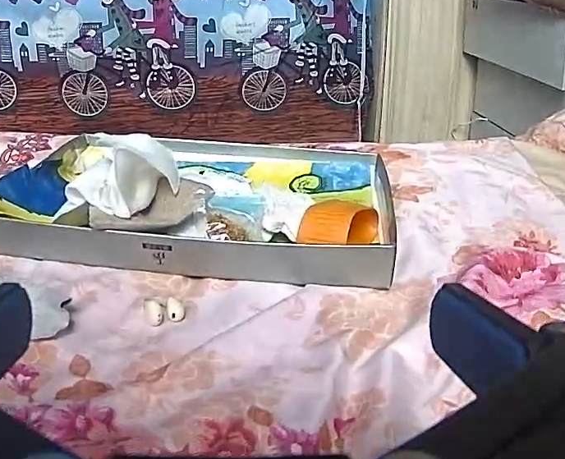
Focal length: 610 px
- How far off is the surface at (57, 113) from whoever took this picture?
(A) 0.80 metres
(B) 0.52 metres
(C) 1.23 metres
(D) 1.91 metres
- C
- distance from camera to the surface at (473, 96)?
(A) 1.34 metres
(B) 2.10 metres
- A
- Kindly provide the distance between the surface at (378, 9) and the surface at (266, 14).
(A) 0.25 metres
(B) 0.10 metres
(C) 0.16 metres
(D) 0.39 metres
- A
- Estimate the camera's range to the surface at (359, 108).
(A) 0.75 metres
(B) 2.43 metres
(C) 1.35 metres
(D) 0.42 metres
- C
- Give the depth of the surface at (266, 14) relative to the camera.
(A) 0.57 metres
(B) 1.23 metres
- B
